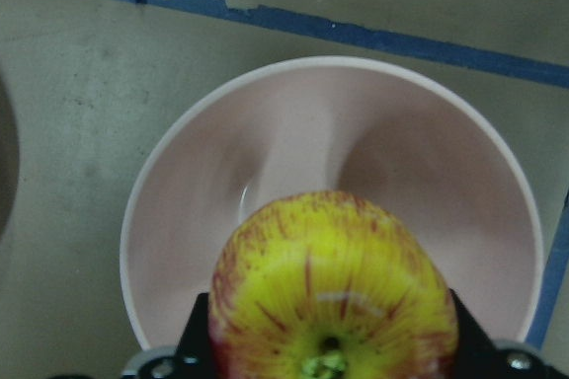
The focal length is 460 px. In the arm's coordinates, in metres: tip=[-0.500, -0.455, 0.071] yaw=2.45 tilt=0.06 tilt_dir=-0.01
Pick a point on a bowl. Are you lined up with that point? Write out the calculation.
Bowl: at (365, 127)
Spot straight below the gripper: (323, 310)
Gap right in the image ≈ 0.022 m
Gap up in the image ≈ 0.058 m
Image right, in the arm's axes = (cos(yaw), sin(yaw)) = (cos(2.45), sin(2.45)) = (-0.770, 0.638)
Image up, in the arm's axes = (-sin(yaw), cos(yaw)) = (-0.638, -0.770)
Move = gap right × image right + gap up × image up = 0.022 × (-0.770, 0.638) + 0.058 × (-0.638, -0.770) = (-0.054, -0.031) m
New position = tip + move = (-0.500, -0.455) + (-0.054, -0.031) = (-0.554, -0.486) m
Length of the move = √((-0.054)² + (-0.031)²) = 0.062 m
Lined up (within 0.02 m)? 0.062 ≥ 0.02, so no
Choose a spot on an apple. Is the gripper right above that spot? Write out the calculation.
Apple: at (328, 293)
Spot straight below the gripper: (323, 310)
Gap right in the image ≈ 0.000 m
Gap up in the image ≈ 0.026 m
Image right, in the arm's axes = (cos(yaw), sin(yaw)) = (cos(2.45), sin(2.45)) = (-0.770, 0.638)
Image up, in the arm's axes = (-sin(yaw), cos(yaw)) = (-0.638, -0.770)
Move = gap right × image right + gap up × image up = 0.000 × (-0.770, 0.638) + 0.026 × (-0.638, -0.770) = (-0.017, -0.020) m
New position = tip + move = (-0.500, -0.455) + (-0.017, -0.020) = (-0.517, -0.475) m
Length of the move = √((-0.017)² + (-0.020)²) = 0.026 m
Lined up (within 0.02 m)? 0.026 ≥ 0.02, so no
